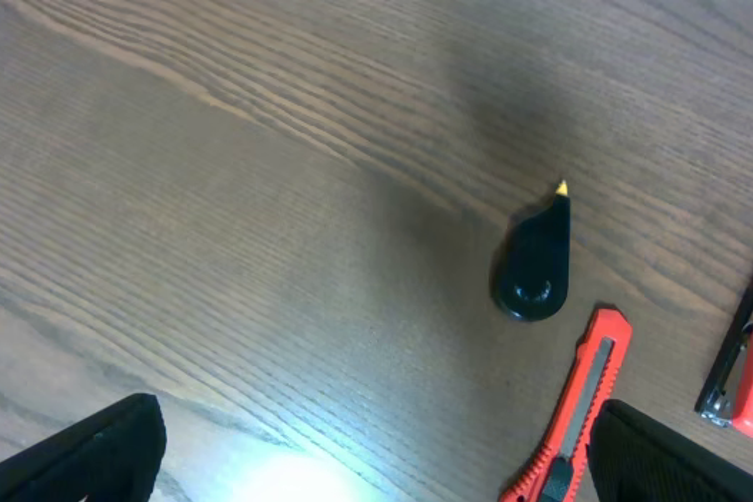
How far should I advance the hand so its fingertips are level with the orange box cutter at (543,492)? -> 0.114 metres
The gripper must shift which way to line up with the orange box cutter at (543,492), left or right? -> Right
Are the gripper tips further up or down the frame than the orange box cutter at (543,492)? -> Up
